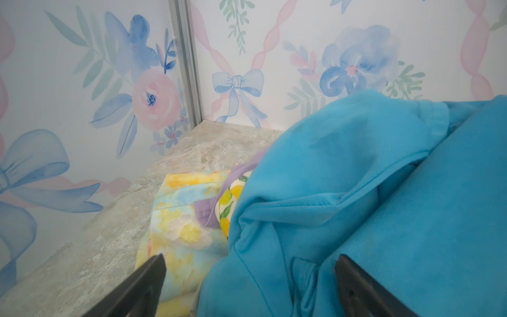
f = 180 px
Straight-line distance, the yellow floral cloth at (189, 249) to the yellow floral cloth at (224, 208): 1.9 inches.
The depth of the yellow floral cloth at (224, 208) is 7.2 inches.
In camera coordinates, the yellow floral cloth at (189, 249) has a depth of 6.8 inches.
